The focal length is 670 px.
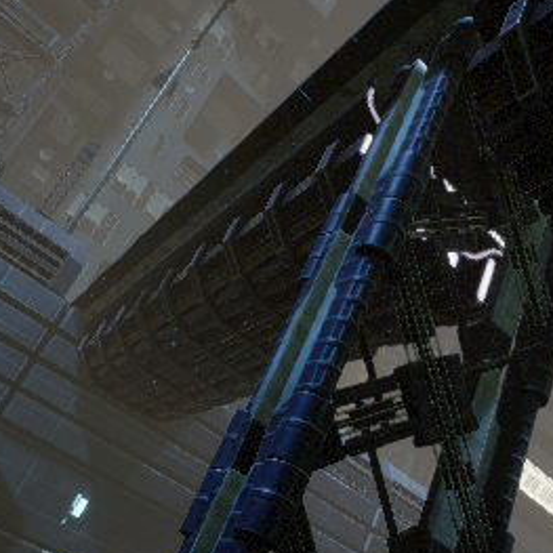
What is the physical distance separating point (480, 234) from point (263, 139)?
385 cm

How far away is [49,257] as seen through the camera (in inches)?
767

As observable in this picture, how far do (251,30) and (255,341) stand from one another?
37235 millimetres

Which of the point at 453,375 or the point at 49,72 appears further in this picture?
the point at 49,72

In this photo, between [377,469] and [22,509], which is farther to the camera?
[22,509]

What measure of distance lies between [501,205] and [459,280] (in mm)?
1626

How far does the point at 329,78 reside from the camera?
10.2m

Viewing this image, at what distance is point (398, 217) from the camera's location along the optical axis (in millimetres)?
6807

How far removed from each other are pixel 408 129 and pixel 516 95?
4.08ft

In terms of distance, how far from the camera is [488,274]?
979 cm

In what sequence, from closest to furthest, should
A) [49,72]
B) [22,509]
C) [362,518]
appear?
[22,509], [362,518], [49,72]

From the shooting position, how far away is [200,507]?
5879 mm

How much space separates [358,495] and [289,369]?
16864 mm

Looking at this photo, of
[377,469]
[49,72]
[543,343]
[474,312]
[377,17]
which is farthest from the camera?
[49,72]

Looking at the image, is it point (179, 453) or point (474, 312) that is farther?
point (179, 453)

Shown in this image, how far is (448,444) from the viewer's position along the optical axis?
252 inches

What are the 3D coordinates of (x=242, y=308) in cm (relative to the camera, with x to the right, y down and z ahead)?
(-56, 63, 1198)

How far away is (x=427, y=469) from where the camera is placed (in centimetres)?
4555

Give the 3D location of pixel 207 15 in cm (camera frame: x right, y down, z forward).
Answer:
(-390, -1487, 4455)

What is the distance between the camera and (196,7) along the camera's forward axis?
4418cm

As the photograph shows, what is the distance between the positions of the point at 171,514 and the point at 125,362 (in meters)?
5.19

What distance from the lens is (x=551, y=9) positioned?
6.79m

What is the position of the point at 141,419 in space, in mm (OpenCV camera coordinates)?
(-3770, 4118, 18873)
